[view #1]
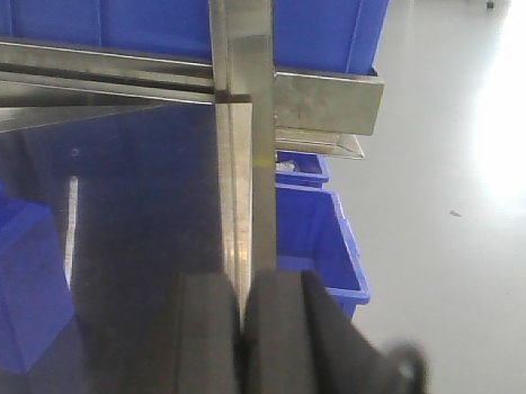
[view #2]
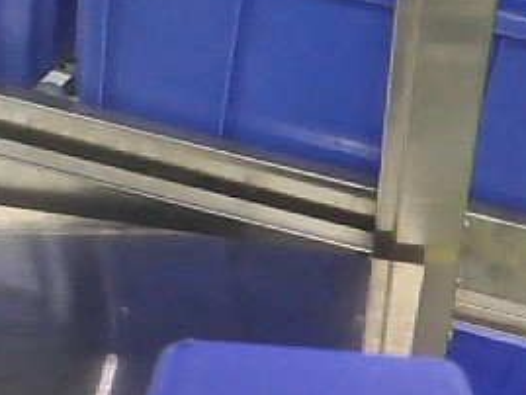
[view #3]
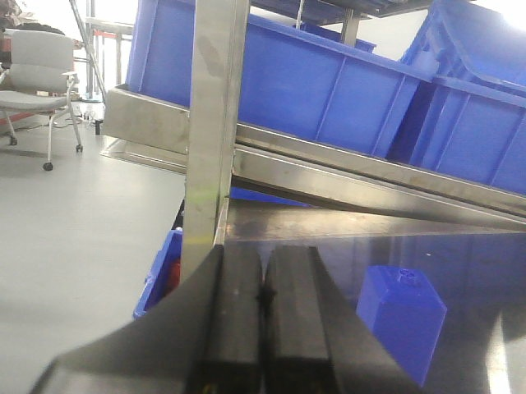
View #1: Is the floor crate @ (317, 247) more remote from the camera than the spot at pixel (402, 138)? nope
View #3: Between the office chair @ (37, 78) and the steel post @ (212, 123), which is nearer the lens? the steel post
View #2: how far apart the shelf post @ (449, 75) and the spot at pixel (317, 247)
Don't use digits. seventeen centimetres
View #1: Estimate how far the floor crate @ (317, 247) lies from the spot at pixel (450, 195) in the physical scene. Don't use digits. seventy-seven centimetres
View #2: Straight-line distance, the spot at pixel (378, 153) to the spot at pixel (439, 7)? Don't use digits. sixteen centimetres
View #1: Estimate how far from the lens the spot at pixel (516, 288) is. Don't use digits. one hundred forty-four centimetres
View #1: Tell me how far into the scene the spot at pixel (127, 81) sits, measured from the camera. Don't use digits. sixty-three centimetres
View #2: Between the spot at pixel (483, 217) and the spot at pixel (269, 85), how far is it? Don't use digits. nineteen centimetres
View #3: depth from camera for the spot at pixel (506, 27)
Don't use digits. eighty-seven centimetres
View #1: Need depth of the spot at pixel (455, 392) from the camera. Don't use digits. one hundred seventeen centimetres
